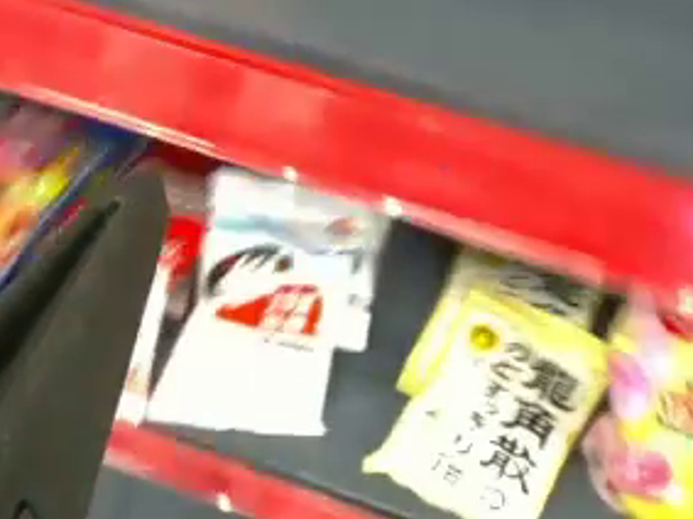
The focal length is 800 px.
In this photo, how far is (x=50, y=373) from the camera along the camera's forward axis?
0.091m

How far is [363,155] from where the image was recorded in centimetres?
27.0

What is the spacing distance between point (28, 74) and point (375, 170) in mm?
138

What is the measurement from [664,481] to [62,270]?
535 millimetres

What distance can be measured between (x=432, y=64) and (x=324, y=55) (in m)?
0.037

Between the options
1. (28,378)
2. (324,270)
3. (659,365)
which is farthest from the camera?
(324,270)

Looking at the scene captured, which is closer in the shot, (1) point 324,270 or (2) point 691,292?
(2) point 691,292

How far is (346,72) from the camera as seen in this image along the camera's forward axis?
10.60 inches

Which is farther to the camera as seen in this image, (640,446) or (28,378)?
(640,446)

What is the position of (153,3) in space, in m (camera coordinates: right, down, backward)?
(-0.068, -0.091, -0.289)

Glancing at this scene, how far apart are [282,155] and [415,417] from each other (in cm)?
38.8

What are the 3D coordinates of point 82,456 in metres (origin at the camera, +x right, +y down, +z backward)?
(-0.031, 0.023, -0.100)

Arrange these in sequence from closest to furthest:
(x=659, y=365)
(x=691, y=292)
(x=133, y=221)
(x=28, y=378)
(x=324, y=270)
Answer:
(x=28, y=378) < (x=133, y=221) < (x=691, y=292) < (x=659, y=365) < (x=324, y=270)

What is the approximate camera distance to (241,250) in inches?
27.06

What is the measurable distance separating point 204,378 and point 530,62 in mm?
449

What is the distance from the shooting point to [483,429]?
62.0cm

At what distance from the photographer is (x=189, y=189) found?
0.758 m

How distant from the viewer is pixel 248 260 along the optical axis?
68.3 centimetres

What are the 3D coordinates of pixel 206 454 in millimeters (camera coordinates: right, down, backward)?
(-105, 150, -641)

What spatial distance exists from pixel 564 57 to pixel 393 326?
0.440 metres

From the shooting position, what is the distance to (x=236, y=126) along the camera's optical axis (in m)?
0.282

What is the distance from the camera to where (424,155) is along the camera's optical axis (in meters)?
0.261

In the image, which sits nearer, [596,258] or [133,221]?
[133,221]
